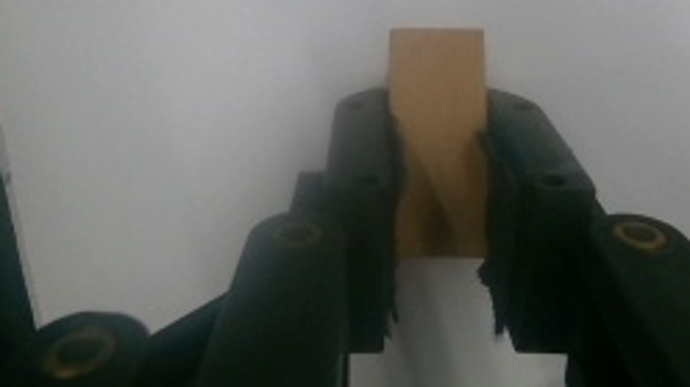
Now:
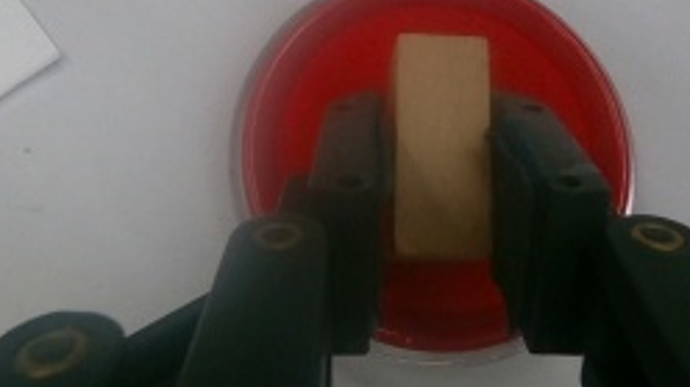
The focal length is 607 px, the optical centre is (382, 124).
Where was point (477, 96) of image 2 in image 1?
moved
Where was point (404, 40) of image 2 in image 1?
moved
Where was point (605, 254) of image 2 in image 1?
on the gripper
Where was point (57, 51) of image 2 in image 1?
out of view
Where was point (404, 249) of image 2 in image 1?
on the gripper
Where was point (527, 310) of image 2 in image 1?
on the gripper
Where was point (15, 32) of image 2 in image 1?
out of view
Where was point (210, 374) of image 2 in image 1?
on the gripper
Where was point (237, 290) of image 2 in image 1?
on the gripper
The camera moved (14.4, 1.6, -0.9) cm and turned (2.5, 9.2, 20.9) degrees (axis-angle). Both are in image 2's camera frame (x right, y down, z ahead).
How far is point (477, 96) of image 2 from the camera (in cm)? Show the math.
Match in image 1: it moved, so can't triangulate
Depth by eye ≈ 9.1 cm
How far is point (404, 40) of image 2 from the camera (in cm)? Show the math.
Match in image 1: it moved, so can't triangulate
Depth by eye ≈ 9.2 cm
